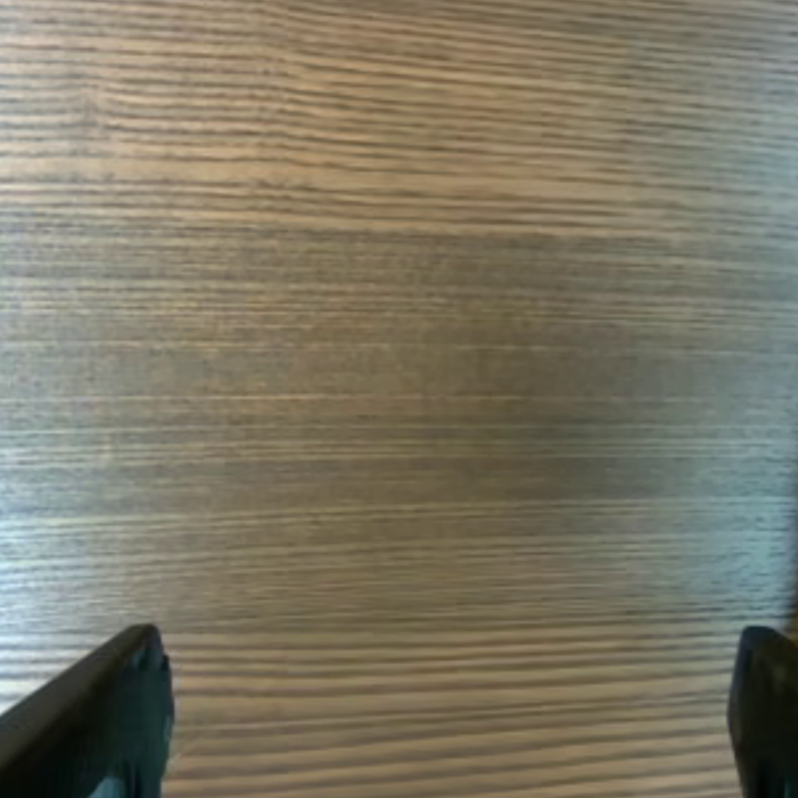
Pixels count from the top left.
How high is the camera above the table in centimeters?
21.9
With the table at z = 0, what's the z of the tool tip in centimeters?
14.2
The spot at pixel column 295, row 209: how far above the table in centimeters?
0.0
